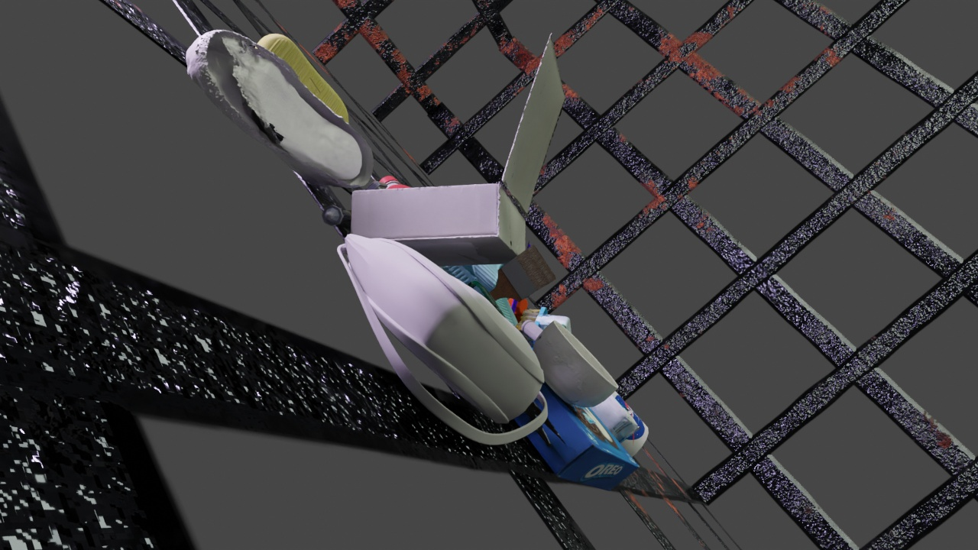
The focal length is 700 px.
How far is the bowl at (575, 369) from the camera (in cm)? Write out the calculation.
Opposite edges: (541, 331), (606, 399)
Actual size ≈ 10.5 cm
Apparent size = sqrt((606 - 541)^2 + (399 - 331)^2) = 94 px
Depth = focal length * actual size / apparent size = 700 * 10.5 / 94 = 78.2 cm
